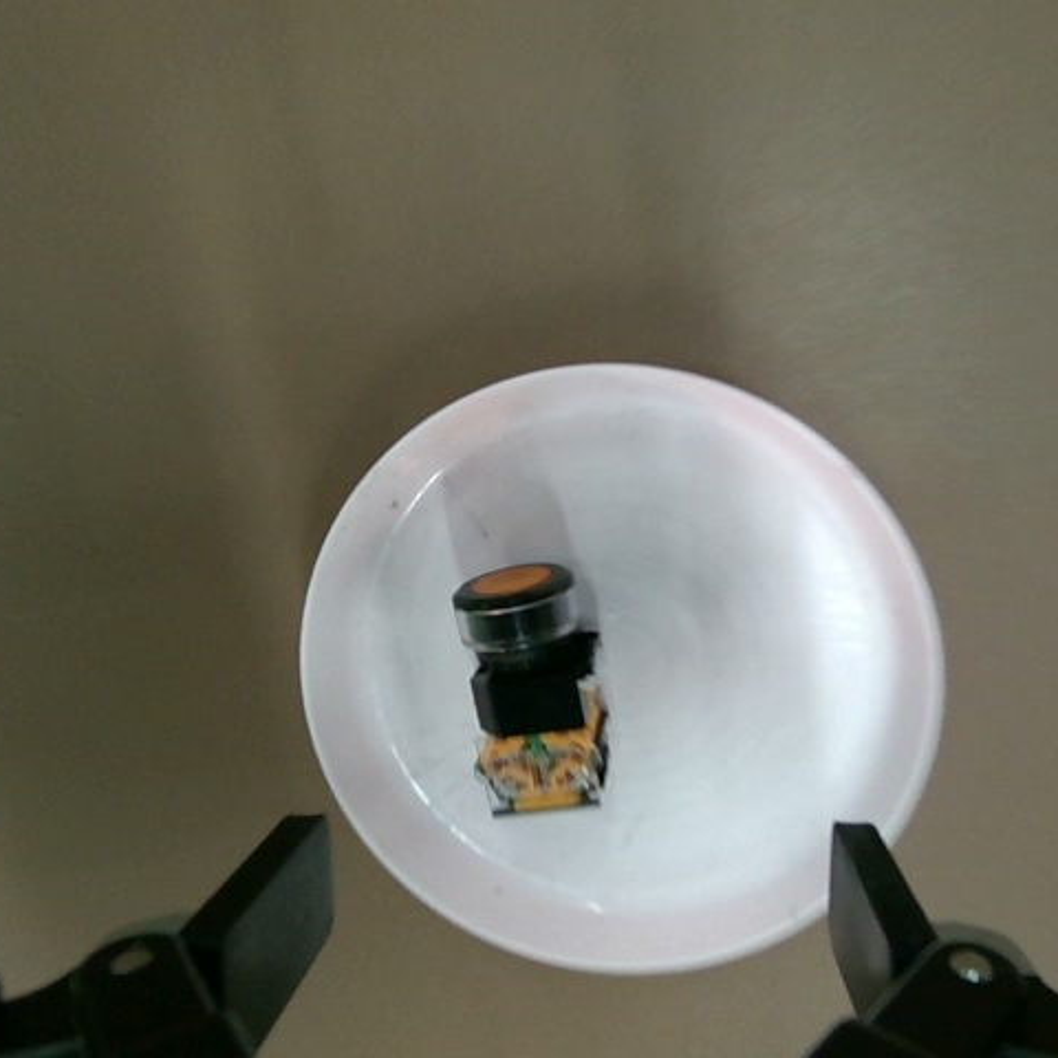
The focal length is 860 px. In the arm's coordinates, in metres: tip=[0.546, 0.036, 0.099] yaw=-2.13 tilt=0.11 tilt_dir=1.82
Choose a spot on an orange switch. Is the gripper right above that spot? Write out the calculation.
Orange switch: pixel (523, 695)
Spot straight below the gripper: (629, 668)
Error right in the picture ≈ -0.027 m
Error up in the picture ≈ 0.002 m
Picture right, in the arm's axes = (cos(yaw), sin(yaw)) = (cos(-2.13), sin(-2.13)) = (-0.531, -0.848)
Picture up, in the arm's axes = (-sin(yaw), cos(yaw)) = (0.848, -0.531)
Move = error right × picture right + error up × picture up = -0.027 × (-0.531, -0.848) + 0.002 × (0.848, -0.531) = (0.016, 0.022) m
Target = tip + move = (0.546, 0.036) + (0.016, 0.022) = (0.562, 0.058) m
Length of the move = √(0.016² + 0.022²) = 0.027 m
Lined up (within 0.02 m)? 0.027 ≥ 0.02, so no
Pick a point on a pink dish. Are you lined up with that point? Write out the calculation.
Pink dish: pixel (814, 662)
Spot straight below the gripper: (629, 668)
Error right in the picture ≈ 0.054 m
Error up in the picture ≈ 0.003 m
Picture right, in the arm's axes = (cos(yaw), sin(yaw)) = (cos(-2.13), sin(-2.13)) = (-0.531, -0.848)
Picture up, in the arm's axes = (-sin(yaw), cos(yaw)) = (0.848, -0.531)
Move = error right × picture right + error up × picture up = 0.054 × (-0.531, -0.848) + 0.003 × (0.848, -0.531) = (-0.026, -0.047) m
Target = tip + move = (0.546, 0.036) + (-0.026, -0.047) = (0.520, -0.011) m
Length of the move = √((-0.026)² + (-0.047)²) = 0.054 m
Lined up (within 0.02 m)? 0.054 ≥ 0.02, so no
